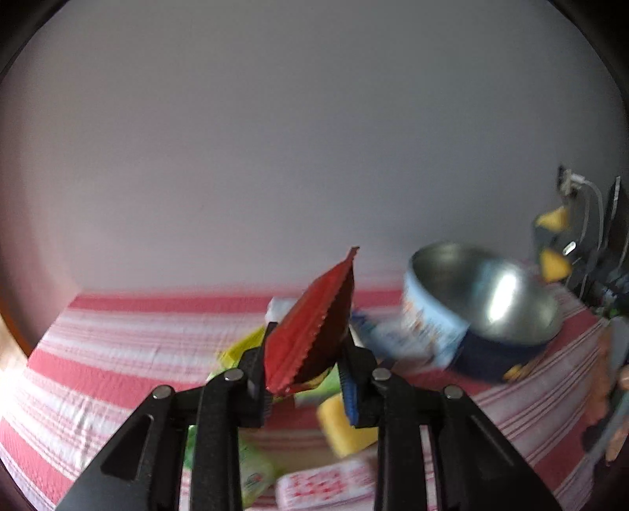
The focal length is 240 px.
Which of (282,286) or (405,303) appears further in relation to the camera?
(282,286)

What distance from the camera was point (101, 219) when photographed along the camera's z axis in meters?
0.383

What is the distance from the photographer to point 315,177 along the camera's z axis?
387 millimetres

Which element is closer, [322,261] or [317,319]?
[317,319]

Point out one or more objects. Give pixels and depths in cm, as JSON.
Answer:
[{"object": "red packet", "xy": [310, 337], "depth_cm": 8.4}]

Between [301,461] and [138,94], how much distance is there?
57.9cm

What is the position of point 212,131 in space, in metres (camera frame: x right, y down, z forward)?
(-0.156, -0.213, 0.330)

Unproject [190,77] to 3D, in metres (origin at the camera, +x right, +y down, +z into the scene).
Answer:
(-0.194, -0.304, 0.276)

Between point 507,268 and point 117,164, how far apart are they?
2.599 feet

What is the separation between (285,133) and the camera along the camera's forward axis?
13.60 inches

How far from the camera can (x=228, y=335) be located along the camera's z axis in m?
0.332

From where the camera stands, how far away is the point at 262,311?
1.252ft

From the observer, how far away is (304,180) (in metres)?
0.389

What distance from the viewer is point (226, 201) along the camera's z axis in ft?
1.301

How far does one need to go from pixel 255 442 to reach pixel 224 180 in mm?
379

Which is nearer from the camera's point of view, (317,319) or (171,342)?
(317,319)

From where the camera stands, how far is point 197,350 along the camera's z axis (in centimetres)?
30.1

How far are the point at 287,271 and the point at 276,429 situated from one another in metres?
0.312
